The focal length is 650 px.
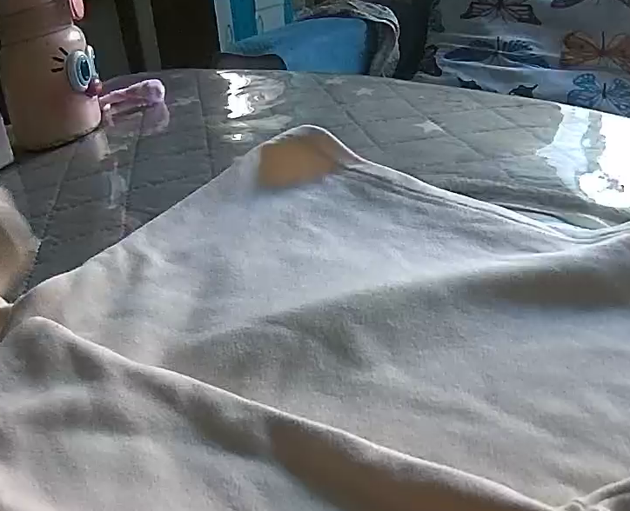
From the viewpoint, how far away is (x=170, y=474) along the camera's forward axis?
0.625 feet

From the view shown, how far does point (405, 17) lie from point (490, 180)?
160.2 centimetres

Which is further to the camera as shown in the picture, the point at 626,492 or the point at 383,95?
the point at 383,95

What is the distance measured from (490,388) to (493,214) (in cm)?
13.5

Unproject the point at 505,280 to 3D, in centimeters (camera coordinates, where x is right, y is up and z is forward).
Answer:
(8.0, -0.9, 26.7)

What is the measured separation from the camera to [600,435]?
0.194m

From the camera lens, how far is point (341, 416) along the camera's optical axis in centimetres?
21.3

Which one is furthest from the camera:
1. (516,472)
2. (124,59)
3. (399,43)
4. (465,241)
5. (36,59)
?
(124,59)

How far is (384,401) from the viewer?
218 millimetres

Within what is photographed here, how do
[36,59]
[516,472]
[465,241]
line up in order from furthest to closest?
[36,59] → [465,241] → [516,472]

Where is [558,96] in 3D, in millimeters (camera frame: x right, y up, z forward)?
(572, 411, 1460)

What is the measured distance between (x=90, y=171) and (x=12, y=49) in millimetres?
160

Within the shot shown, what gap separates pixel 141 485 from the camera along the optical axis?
186 mm

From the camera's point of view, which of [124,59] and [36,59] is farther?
[124,59]

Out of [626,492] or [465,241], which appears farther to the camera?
[465,241]

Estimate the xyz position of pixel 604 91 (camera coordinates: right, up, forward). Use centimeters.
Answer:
(69.7, 44.1, 145.9)

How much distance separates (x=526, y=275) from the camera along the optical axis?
0.268 metres

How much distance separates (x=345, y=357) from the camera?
0.237 metres

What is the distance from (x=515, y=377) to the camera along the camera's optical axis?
0.734ft

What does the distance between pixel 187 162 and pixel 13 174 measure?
165 millimetres

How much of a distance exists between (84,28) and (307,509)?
3053 millimetres

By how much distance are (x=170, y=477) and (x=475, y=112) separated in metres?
0.396

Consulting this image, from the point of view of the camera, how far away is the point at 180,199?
0.390 m
